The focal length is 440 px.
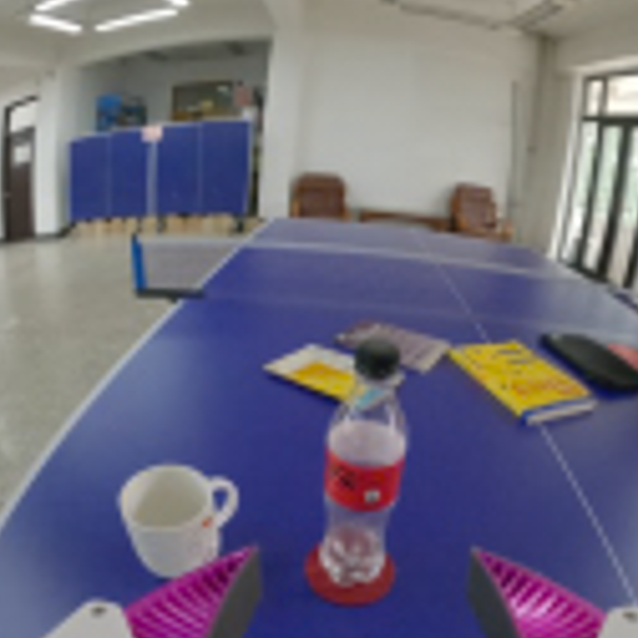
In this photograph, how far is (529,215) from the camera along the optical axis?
19.913ft

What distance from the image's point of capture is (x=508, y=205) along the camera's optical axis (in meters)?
6.087

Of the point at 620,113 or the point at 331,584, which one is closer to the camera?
the point at 331,584

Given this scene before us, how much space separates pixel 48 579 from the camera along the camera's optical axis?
1.087ft

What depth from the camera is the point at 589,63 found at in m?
4.064

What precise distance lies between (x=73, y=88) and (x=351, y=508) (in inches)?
316.91

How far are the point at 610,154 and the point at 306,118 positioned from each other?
4.056 m

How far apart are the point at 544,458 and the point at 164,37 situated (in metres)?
7.024

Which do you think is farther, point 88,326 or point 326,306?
point 88,326

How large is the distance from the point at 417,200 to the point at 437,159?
67.9cm

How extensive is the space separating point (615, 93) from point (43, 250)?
803.6cm

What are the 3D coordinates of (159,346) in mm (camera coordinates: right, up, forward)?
(-324, -47, 859)

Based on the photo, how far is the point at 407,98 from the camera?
18.493 feet

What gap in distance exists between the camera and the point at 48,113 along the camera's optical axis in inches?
218.06

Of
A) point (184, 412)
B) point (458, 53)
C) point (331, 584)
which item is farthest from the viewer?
point (458, 53)

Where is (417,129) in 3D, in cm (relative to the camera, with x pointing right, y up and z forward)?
(131.4, 274.9, 579.1)

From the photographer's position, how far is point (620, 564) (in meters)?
0.363

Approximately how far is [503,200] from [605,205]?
1762mm

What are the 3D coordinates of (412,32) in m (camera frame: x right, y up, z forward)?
(1.171, 4.176, 5.235)

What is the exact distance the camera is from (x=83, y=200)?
6.051 m

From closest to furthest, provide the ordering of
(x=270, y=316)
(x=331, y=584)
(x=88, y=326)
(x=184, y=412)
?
(x=331, y=584) → (x=184, y=412) → (x=270, y=316) → (x=88, y=326)

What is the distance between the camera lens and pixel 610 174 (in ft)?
14.296

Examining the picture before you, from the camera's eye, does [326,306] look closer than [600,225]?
Yes
